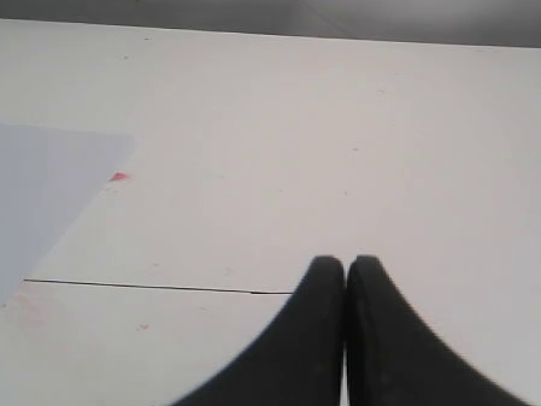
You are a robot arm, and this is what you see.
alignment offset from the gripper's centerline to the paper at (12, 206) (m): left by 0.219, then down by 0.098
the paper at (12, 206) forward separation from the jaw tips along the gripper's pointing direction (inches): 10.8
